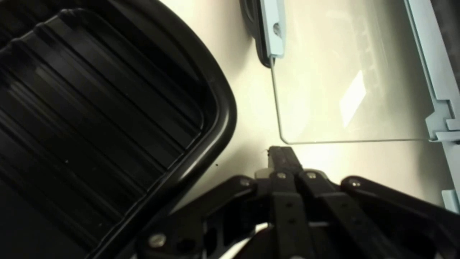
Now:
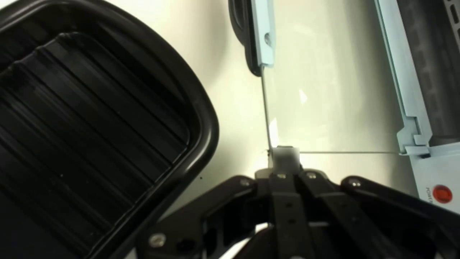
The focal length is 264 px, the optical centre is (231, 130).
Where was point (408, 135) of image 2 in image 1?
[439, 120]
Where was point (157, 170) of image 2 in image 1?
[170, 156]
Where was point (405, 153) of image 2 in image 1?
[436, 139]
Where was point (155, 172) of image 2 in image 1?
[168, 158]
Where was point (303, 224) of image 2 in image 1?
on the gripper
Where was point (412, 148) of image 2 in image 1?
[444, 133]
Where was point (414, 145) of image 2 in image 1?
[446, 130]
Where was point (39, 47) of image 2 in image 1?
[40, 24]
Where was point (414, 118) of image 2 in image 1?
[447, 101]
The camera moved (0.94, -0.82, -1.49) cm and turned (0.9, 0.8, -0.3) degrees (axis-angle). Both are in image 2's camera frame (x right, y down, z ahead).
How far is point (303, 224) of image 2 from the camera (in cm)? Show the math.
In image 1: it moves with the camera, so can't triangulate
Depth by eye ≈ 8.7 cm
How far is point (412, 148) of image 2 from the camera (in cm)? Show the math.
In image 1: (444, 133)
Lens distortion: small
Corrected for the turn = (444, 133) rotated by (-0.9, -0.8, 0.3) degrees = (438, 138)
Shift in x = 438 − 412 = 26 px
Pixels from centre = 438 − 231 = 207 px
Depth = (focal length × move right − pixels from centre × move ahead) / shift = (264 × 0.94 − 207 × (-1.49)) / 26 = (248.16 − (-308.43)) / 26 = 556.59 / 26 = 21.4 cm
